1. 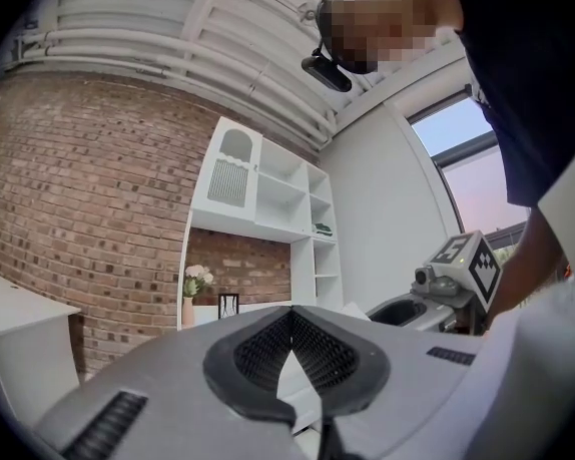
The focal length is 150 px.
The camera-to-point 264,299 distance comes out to 104.2 centimetres.
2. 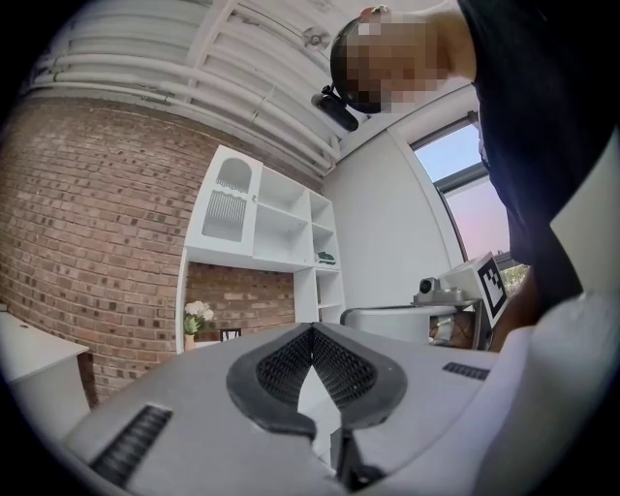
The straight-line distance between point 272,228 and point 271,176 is 40.0 centimetres.
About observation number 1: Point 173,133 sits 91.5 centimetres from the camera.
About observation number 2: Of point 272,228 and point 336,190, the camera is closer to point 272,228.
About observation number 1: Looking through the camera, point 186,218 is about 87.2 centimetres away.
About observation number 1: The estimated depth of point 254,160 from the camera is 88.8 centimetres.
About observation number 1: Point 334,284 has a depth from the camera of 111.6 centimetres.
